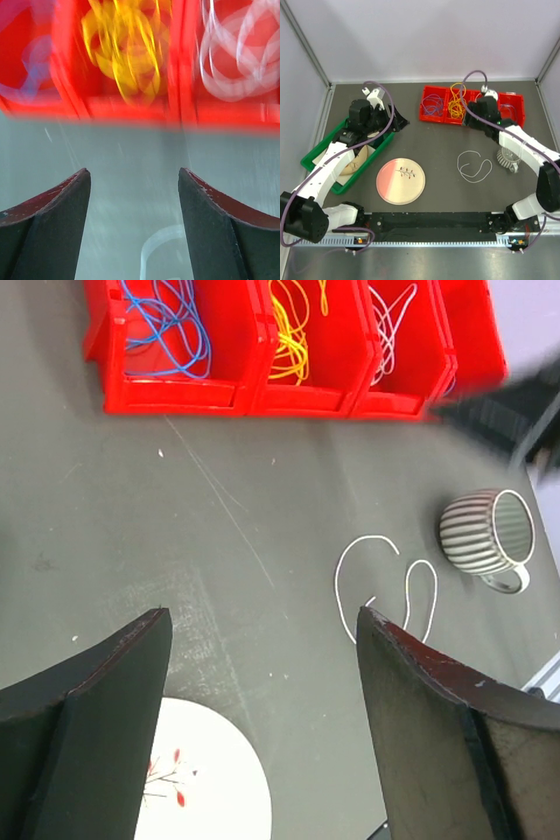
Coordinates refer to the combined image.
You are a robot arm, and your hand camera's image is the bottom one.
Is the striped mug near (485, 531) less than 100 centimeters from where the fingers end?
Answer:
Yes
